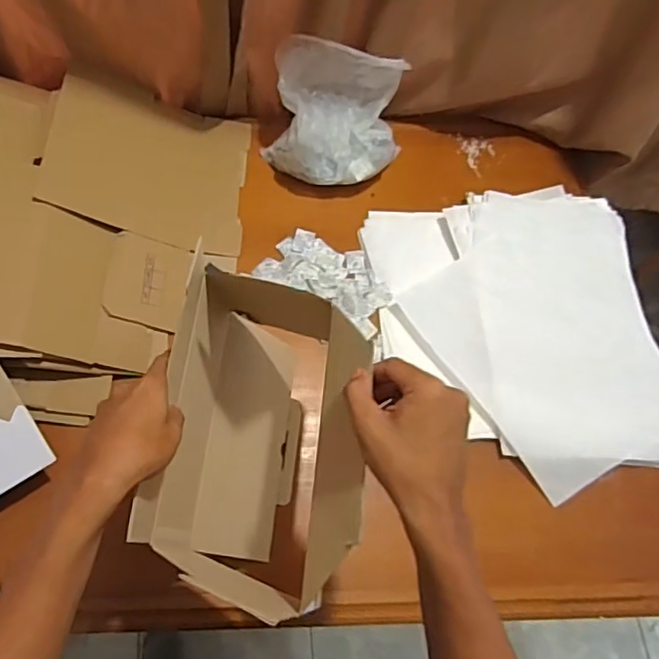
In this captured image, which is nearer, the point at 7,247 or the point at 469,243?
the point at 7,247

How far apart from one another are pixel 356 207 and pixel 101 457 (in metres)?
0.66

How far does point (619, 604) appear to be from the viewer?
76.7 cm

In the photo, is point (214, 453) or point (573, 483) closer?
point (214, 453)

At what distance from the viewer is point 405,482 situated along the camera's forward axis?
40.7 cm

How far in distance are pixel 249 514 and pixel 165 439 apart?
28.4 centimetres

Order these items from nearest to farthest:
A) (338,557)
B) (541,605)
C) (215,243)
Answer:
(338,557), (541,605), (215,243)

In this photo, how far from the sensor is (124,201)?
0.82 m

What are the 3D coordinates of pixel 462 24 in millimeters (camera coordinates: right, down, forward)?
(181, -444, 884)

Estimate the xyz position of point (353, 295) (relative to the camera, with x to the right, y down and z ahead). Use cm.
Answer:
(2.6, -5.1, 86.5)

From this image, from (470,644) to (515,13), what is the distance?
0.81 m

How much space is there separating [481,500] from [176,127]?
0.74 m

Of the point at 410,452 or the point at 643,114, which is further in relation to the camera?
the point at 643,114

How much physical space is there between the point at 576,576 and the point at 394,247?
19.66 inches

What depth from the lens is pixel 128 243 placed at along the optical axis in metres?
0.79

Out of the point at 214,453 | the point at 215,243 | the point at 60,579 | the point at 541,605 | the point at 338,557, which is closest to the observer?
the point at 60,579

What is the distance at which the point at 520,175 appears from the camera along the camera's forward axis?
1032 mm

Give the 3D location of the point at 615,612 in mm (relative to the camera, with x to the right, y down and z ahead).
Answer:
(335, 346, 770)

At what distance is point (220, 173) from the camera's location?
0.92 meters

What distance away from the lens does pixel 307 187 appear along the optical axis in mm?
954

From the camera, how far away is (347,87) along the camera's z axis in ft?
2.98

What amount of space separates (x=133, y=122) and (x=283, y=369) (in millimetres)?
474

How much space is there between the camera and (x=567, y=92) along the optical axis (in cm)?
99.0
